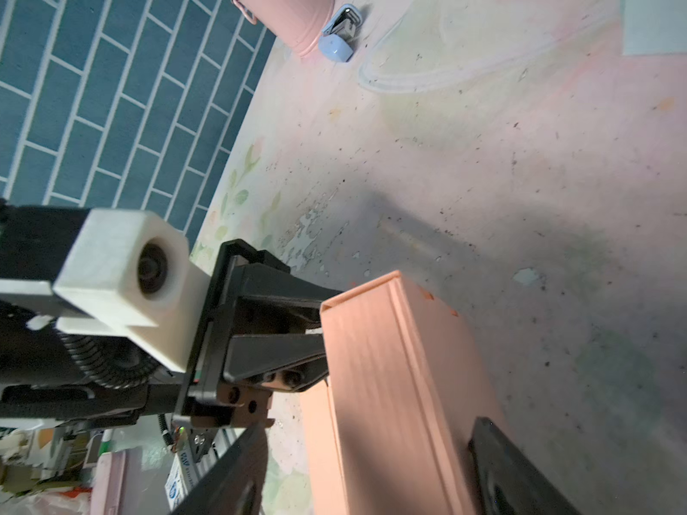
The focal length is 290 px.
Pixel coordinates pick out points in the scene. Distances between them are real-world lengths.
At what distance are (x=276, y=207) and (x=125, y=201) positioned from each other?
0.368 m

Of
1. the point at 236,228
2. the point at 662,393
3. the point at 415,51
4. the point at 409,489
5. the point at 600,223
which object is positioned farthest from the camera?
the point at 236,228

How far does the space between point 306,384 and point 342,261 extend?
132 millimetres

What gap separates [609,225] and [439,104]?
0.526ft

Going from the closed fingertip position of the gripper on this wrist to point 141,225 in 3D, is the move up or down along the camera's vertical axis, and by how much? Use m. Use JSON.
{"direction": "up", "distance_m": 0.064}

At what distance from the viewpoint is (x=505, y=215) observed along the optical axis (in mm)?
189

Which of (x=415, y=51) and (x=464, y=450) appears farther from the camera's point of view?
(x=415, y=51)

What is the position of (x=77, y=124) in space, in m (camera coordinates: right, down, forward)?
(-0.428, -0.201, 0.517)

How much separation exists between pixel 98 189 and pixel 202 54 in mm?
296

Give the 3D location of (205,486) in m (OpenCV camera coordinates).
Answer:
(-0.032, 0.050, 0.069)

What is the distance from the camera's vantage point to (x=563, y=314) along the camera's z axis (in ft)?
0.500

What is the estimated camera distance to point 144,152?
578 millimetres

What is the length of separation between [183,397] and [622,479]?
0.699 ft

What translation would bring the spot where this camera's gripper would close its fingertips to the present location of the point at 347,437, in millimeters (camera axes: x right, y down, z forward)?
(-5, 6, 10)

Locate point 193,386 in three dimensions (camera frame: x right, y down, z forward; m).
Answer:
(-0.075, 0.061, 0.151)

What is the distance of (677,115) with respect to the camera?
139 millimetres

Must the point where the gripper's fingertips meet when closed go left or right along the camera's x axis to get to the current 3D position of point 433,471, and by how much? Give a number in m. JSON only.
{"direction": "right", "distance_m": 0.020}

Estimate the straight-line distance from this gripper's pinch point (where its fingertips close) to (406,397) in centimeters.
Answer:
1.8

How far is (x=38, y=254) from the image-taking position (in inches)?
3.85

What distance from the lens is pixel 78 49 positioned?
489 millimetres

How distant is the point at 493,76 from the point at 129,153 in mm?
609

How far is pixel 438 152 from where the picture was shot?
24.0cm

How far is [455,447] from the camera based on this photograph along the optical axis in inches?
3.27

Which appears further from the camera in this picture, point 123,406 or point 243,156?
point 243,156

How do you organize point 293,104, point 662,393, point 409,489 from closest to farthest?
point 409,489
point 662,393
point 293,104

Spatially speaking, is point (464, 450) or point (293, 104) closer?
point (464, 450)

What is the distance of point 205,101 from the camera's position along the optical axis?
60.0 centimetres
